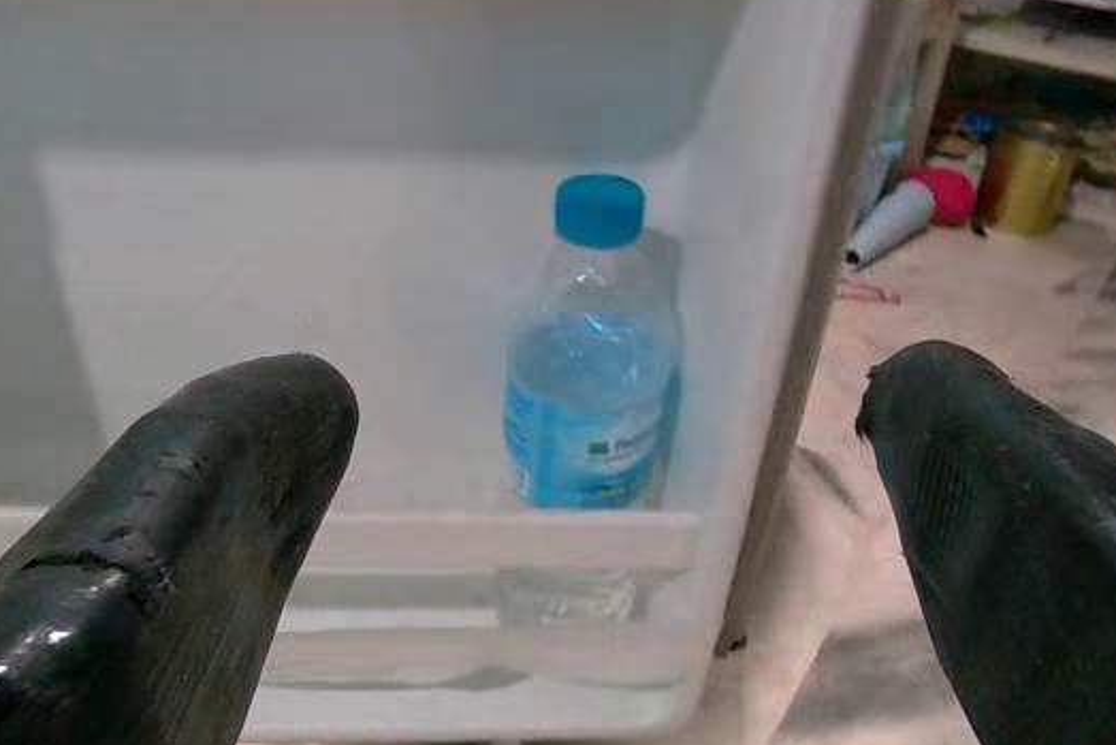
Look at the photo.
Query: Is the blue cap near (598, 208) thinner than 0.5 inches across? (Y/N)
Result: N
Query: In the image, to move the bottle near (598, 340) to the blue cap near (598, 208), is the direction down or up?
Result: Up
